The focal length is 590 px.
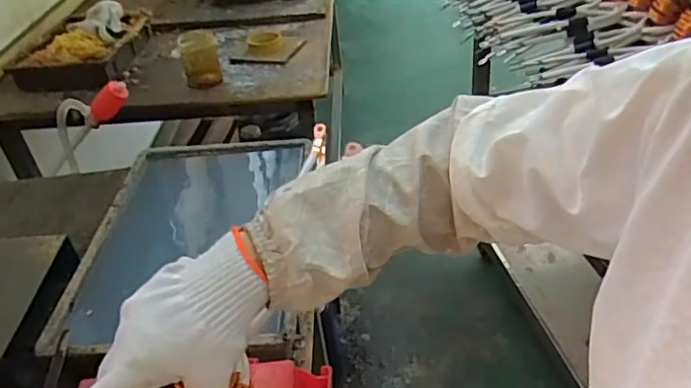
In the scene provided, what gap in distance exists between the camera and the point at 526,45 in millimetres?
964

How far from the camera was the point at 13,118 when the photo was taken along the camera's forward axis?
1443mm

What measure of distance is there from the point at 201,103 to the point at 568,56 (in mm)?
794

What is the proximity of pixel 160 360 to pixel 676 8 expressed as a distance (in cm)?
84.0

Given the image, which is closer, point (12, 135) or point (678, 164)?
point (678, 164)

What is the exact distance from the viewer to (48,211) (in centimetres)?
105.1

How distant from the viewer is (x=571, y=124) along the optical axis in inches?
13.71

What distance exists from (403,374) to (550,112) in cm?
137.1

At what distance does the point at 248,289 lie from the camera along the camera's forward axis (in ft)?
1.293

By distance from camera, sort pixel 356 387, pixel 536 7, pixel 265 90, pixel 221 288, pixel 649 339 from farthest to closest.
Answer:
pixel 356 387 → pixel 265 90 → pixel 536 7 → pixel 221 288 → pixel 649 339

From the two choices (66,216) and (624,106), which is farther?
(66,216)

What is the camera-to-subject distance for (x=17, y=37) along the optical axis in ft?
5.861

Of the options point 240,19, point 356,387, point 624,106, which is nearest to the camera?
point 624,106

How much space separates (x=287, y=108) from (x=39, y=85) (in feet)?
1.968

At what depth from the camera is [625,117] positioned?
0.977 ft

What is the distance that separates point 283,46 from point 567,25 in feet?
2.671

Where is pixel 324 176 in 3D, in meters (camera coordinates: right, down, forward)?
(-0.014, -0.012, 0.420)

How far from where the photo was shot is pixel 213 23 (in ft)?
5.856

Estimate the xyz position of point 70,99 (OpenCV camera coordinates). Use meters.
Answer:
(-0.608, -0.209, 1.363)

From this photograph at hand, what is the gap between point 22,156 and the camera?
149.6cm

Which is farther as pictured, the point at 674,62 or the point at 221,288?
the point at 221,288

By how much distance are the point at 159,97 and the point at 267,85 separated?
24.7 centimetres

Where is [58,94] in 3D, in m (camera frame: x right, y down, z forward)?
(-0.664, -0.230, 1.428)
